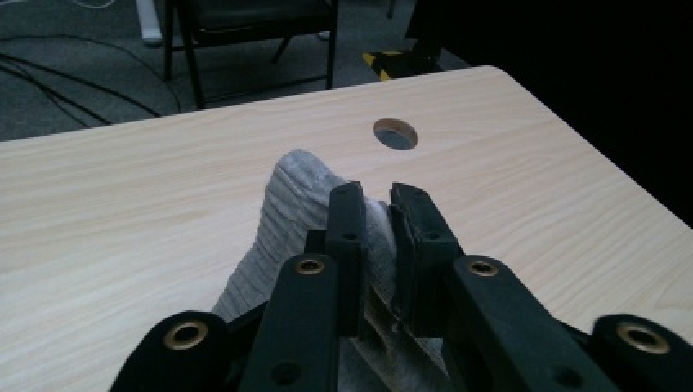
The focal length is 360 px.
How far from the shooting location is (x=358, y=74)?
150.0 centimetres

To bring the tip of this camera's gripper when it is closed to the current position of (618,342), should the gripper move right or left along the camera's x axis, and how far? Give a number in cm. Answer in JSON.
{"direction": "right", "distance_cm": 3.3}

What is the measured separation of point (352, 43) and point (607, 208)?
1490mm

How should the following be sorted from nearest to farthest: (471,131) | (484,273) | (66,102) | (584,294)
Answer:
(484,273) < (584,294) < (471,131) < (66,102)

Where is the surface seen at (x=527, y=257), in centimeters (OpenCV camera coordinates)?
(15.8, 5.3, 30.8)

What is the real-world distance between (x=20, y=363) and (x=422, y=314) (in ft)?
0.760

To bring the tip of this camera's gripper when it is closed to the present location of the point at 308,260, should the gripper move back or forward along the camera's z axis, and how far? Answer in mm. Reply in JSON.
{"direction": "back", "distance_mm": 40}

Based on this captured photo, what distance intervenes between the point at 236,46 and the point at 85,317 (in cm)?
143.2

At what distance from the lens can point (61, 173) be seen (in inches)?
10.48

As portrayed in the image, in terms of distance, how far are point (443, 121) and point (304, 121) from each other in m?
0.162

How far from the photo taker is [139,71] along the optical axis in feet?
4.123

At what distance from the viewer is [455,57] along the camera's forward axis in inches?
63.52

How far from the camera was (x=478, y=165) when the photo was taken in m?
0.370

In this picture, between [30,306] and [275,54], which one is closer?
[30,306]

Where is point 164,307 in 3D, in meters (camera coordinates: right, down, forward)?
(-0.115, 0.071, 0.223)

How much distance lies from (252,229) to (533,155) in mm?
321

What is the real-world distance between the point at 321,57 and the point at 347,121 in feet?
4.103

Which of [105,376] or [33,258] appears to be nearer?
[105,376]

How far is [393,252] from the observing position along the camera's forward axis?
0.317 ft

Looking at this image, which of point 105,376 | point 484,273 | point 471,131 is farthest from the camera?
point 471,131

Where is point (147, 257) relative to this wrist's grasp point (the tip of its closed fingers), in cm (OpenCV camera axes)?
(-14.5, 3.4, 12.7)

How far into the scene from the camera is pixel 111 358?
201mm

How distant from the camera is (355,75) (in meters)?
1.485

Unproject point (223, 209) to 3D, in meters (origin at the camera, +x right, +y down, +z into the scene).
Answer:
(-0.096, 0.011, 0.276)

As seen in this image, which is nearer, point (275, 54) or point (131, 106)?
point (131, 106)

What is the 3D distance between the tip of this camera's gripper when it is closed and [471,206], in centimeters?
24.4

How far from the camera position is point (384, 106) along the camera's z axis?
399 millimetres
